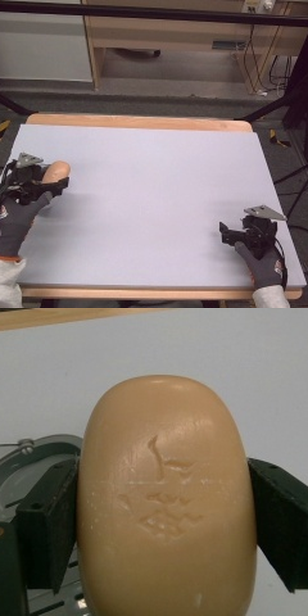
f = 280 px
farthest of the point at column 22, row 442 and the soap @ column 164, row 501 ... the point at column 22, row 442
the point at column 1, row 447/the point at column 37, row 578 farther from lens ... the point at column 1, row 447
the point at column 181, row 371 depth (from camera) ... 29.6cm
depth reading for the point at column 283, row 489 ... 8.0cm
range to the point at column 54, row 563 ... 6.9cm
